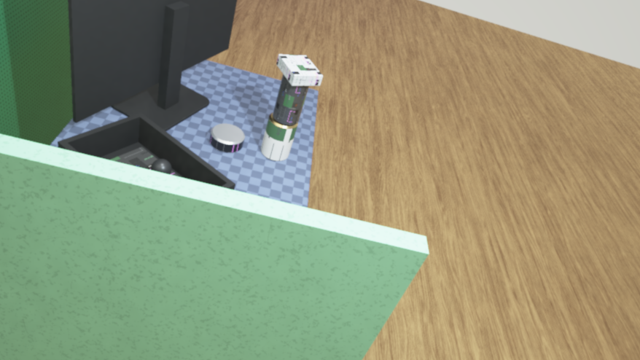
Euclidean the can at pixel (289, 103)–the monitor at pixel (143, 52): 0.35 m.
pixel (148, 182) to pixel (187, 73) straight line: 1.15 m.
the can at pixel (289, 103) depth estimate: 1.14 m.
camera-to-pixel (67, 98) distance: 1.53 m.
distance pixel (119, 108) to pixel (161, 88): 0.11 m.
